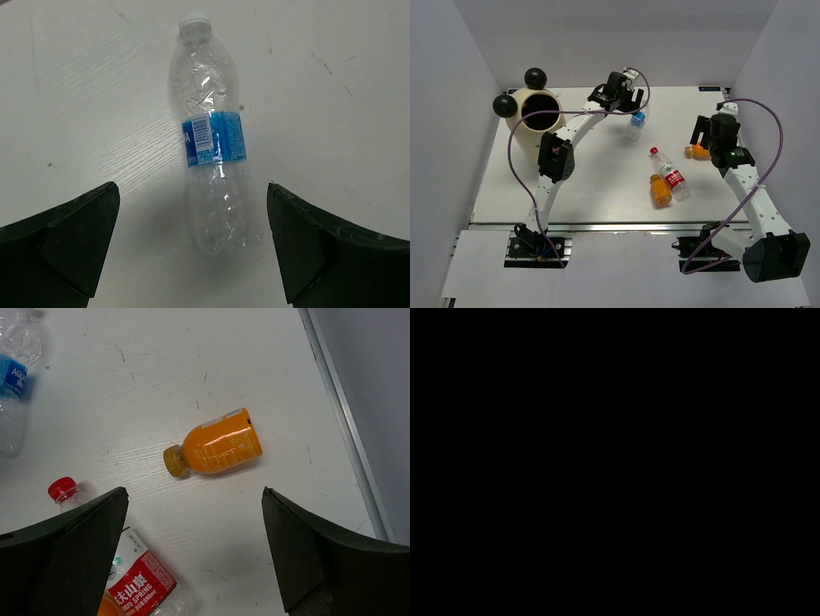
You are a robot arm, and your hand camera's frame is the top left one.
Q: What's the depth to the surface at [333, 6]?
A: roughly 0.311 metres
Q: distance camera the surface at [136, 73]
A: roughly 0.281 metres
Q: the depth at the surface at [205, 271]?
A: roughly 0.278 metres
